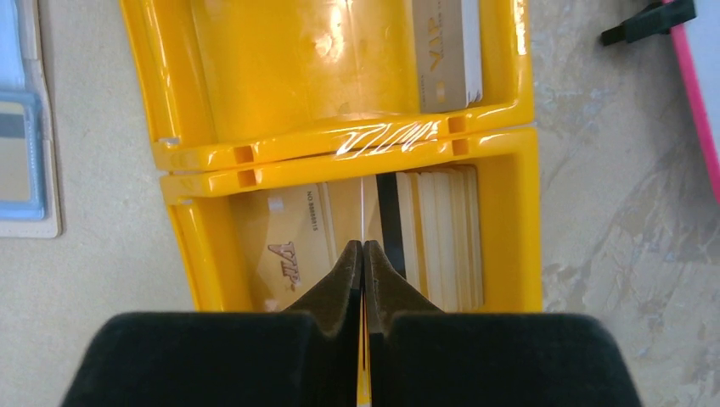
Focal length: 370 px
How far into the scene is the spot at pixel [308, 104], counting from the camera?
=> 218 millimeters
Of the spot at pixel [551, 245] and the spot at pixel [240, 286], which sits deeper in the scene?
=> the spot at pixel [551, 245]
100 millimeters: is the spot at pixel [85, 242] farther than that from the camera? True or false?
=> true
